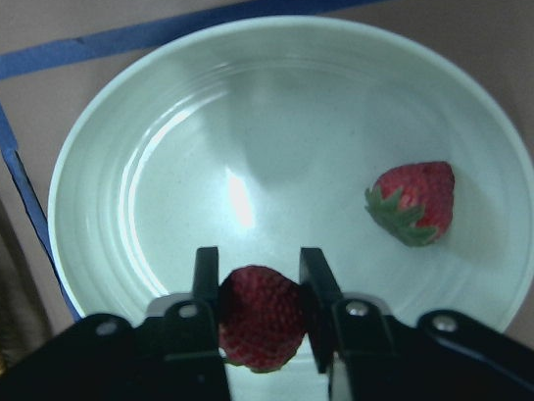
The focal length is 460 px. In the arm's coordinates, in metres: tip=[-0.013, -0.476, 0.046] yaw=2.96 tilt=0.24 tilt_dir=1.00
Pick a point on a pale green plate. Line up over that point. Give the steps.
Pale green plate: at (243, 140)
Going straight down, the gripper lands at: (261, 275)
Error right in the image ~ -0.010 m
Error up in the image ~ 0.032 m
Image right, in the arm's axes = (cos(yaw), sin(yaw)) = (cos(2.96), sin(2.96)) = (-0.984, 0.181)
Image up, in the arm's axes = (-sin(yaw), cos(yaw)) = (-0.181, -0.984)
Move = error right * image right + error up * image up = -0.010 * (-0.984, 0.181) + 0.032 * (-0.181, -0.984) = (0.004, -0.033) m
Goal = tip + move = (-0.013, -0.476) + (0.004, -0.033) = (-0.009, -0.509) m
Distance to move = sqrt(0.004**2 + (-0.033)**2) = 0.033 m
Lined up before the move (within 0.02 m)? 0.033 >= 0.02, so no
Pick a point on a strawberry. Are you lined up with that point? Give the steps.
Strawberry: at (411, 197)
Going straight down, the gripper lands at: (261, 275)
Error right in the image ~ 0.053 m
Error up in the image ~ 0.019 m
Image right, in the arm's axes = (cos(yaw), sin(yaw)) = (cos(2.96), sin(2.96)) = (-0.984, 0.181)
Image up, in the arm's axes = (-sin(yaw), cos(yaw)) = (-0.181, -0.984)
Move = error right * image right + error up * image up = 0.053 * (-0.984, 0.181) + 0.019 * (-0.181, -0.984) = (-0.056, -0.009) m
Goal = tip + move = (-0.013, -0.476) + (-0.056, -0.009) = (-0.069, -0.485) m
Distance to move = sqrt((-0.056)**2 + (-0.009)**2) = 0.057 m
Lined up (within 0.02 m)? 0.057 >= 0.02, so no
